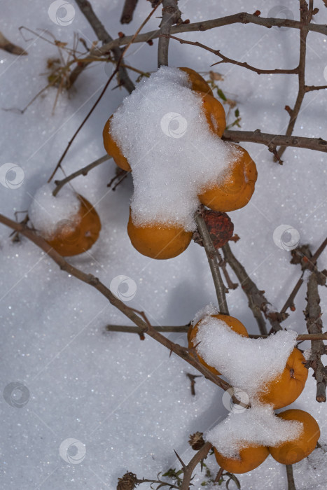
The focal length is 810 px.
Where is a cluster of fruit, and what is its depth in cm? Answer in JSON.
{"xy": [211, 197], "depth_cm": 48.2}
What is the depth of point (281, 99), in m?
0.590
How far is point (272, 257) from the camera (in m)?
0.587
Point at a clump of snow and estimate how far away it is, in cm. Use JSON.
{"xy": [169, 149], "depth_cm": 48.4}
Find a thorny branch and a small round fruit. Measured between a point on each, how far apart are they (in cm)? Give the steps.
Thorny branch: pixel (213, 263), depth ≈ 48.4 cm
Small round fruit: pixel (232, 186), depth ≈ 47.6 cm
Gap in the image plane ≈ 4.7 cm
Depth gap = 48.4 - 47.6 = 0.8 cm
Distance = √(gap in the image plane² + depth gap²) = √(4.7² + 0.8²) = 4.8 cm
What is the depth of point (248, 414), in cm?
50.4
